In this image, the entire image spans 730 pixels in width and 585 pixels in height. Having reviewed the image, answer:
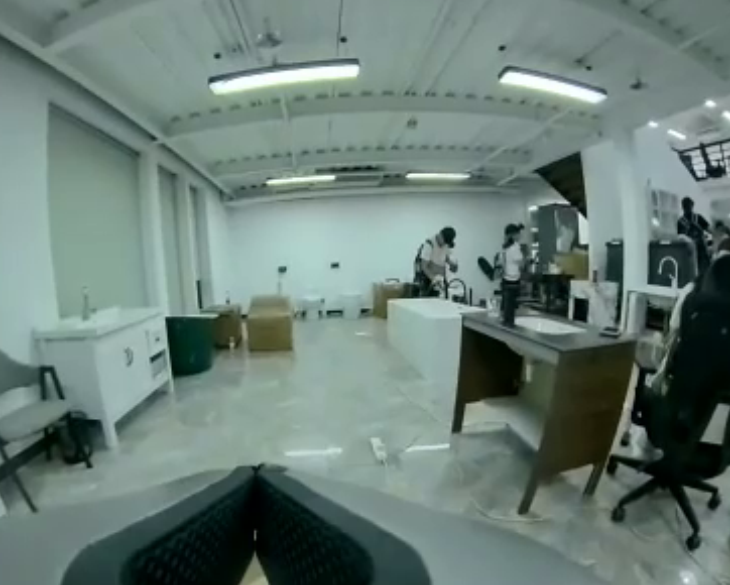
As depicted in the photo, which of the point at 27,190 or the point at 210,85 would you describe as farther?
the point at 210,85

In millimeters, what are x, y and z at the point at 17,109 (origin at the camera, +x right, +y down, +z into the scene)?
(-2002, -1247, 944)

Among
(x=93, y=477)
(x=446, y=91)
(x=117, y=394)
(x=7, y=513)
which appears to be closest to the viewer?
(x=7, y=513)

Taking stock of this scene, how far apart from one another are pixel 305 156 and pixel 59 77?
12.041 feet

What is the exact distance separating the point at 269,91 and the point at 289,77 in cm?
87.5

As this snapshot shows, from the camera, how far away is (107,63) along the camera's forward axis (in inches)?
61.39

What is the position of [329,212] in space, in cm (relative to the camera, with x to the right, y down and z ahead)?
(-56.5, -137.6, 524.9)

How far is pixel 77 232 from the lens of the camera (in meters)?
1.754

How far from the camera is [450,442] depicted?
5.883ft

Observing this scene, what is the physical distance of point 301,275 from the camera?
17.197 ft

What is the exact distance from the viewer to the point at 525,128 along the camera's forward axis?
13.889 ft

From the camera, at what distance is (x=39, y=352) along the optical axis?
3.790 ft

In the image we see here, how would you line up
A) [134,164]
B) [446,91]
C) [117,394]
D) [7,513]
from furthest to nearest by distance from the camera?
[446,91]
[134,164]
[117,394]
[7,513]

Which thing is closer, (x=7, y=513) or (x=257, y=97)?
(x=7, y=513)

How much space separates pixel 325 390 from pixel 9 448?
2.361 meters

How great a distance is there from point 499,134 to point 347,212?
269.3 cm

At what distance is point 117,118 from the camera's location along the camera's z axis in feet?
6.888

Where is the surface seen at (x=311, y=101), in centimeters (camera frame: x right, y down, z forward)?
(-47.0, -210.0, 308.7)

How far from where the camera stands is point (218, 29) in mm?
1718

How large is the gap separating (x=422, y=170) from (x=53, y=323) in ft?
18.403

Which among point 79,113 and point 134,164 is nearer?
point 79,113

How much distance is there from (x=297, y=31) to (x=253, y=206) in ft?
11.168

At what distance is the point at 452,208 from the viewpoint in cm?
569.5
